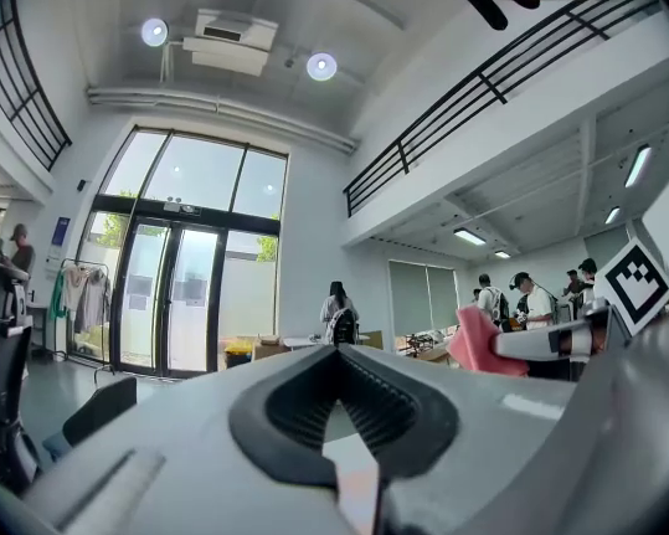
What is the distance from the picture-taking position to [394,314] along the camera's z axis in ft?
12.375

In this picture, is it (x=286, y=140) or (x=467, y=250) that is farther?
(x=467, y=250)

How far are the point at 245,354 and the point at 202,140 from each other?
12.749 ft

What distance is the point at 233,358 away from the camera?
2.176 m

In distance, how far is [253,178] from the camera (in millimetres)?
3140

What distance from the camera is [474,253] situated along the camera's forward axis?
4787 millimetres

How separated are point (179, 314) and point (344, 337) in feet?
7.675

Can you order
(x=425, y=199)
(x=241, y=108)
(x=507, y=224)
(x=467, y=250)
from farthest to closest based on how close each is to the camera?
(x=467, y=250) > (x=507, y=224) > (x=241, y=108) > (x=425, y=199)

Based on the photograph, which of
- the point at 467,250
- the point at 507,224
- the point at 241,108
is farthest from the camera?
the point at 467,250

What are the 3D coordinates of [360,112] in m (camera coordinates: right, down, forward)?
(0.534, -3.162, 3.121)

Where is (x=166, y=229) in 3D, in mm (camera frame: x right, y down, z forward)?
(-2604, -558, 2325)

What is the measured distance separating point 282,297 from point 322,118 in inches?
158.24

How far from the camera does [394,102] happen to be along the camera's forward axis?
2570mm

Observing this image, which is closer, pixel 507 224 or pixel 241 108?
pixel 241 108

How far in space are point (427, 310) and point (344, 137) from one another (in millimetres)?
4464

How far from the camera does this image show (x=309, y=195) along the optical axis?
333.6 cm

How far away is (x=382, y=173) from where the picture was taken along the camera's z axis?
2792 millimetres

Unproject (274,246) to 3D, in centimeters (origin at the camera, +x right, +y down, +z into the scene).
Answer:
(-101.1, -35.2, 310.0)

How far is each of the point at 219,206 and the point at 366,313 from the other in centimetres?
317.5

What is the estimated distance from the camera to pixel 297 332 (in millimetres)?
2735

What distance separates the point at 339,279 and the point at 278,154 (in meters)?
2.851

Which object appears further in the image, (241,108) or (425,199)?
(241,108)

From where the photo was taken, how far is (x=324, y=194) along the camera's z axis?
137.44 inches
